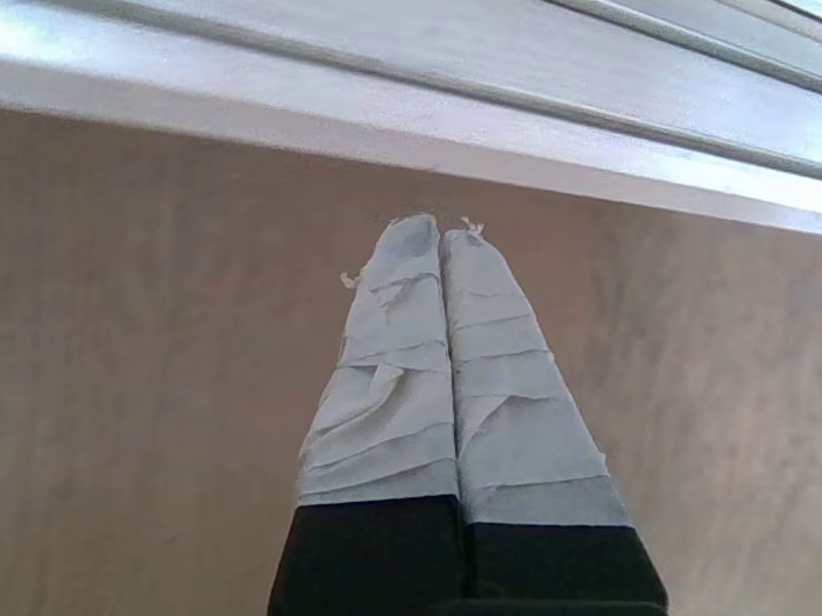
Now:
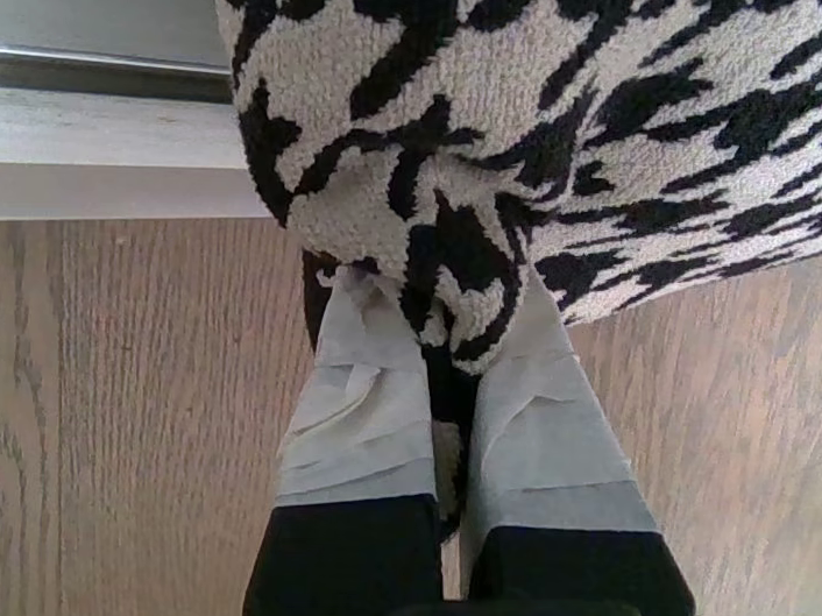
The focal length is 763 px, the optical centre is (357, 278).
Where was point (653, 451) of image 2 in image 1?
[647, 437]
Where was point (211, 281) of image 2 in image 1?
[293, 219]
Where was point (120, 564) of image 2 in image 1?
[196, 437]
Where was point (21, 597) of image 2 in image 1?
[120, 448]
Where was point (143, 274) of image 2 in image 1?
[244, 205]
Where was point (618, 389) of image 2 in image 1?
[619, 373]
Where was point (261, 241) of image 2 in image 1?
[335, 193]
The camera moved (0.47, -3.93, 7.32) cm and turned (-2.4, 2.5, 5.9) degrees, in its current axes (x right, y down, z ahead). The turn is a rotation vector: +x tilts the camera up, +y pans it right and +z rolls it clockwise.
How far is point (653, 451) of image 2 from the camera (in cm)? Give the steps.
Match in image 1: (647, 437)
Lens distortion: small
Without the rotation = (647, 437) rotated by (2.4, -2.5, -5.9) degrees = (620, 374)
Shift in y = 374 - 451 = -77 px
Pixels from centre = 374 - 278 = 96 px
Depth = (focal length * move down - pixels from centre * move ahead) / shift = (763 * (-3.93) - 96 * 7.32) / (-77) = (-2998.59 - 702.72) / (-77) = -3701.31 / (-77) = 48.1 cm
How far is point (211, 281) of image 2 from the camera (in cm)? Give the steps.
Match in image 1: (293, 219)
Lens distortion: small
Without the rotation = (293, 219) rotated by (2.4, -2.5, -5.9) degrees = (252, 195)
Shift in y = 195 - 281 = -86 px
Pixels from centre = 195 - 278 = -83 px
Depth = (focal length * move down - pixels from centre * move ahead) / shift = (763 * (-3.93) - (-83) * 7.32) / (-86) = (-2998.59 - (-607.56)) / (-86) = -2391.03 / (-86) = 27.8 cm
